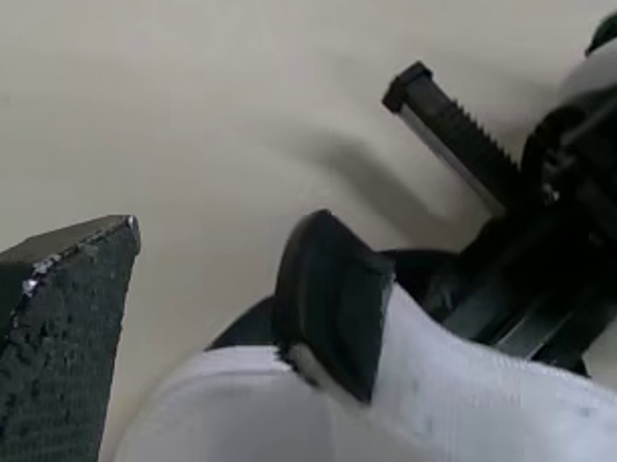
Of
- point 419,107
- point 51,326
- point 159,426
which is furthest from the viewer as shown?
point 419,107

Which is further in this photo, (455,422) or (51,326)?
(455,422)

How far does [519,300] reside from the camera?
16.0cm

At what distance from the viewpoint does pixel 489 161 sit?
0.189m

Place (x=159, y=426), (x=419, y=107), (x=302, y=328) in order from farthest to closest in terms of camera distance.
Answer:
(x=419, y=107) → (x=159, y=426) → (x=302, y=328)

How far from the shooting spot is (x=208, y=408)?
13.8cm

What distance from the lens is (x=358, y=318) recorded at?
10.5 cm

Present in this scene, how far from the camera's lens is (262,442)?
128 mm

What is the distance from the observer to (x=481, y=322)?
0.157 m

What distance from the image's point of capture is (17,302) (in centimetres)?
7.1

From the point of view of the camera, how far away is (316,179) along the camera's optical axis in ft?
0.691

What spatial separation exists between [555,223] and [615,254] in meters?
0.014

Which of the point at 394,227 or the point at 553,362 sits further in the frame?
the point at 394,227

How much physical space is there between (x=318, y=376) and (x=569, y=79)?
0.121 meters

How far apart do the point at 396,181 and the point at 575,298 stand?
6.9 centimetres

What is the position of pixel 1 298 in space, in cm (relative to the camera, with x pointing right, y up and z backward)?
(-2.7, -0.6, -7.1)

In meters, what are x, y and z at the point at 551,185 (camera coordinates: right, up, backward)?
(0.053, 0.010, -0.173)

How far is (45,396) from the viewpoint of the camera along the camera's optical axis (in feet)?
0.244

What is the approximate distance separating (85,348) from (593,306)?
0.117m

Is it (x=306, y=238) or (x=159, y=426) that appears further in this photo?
(x=159, y=426)

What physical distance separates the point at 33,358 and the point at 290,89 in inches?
6.32

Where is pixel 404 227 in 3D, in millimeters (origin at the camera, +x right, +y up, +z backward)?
(26, 1, -212)
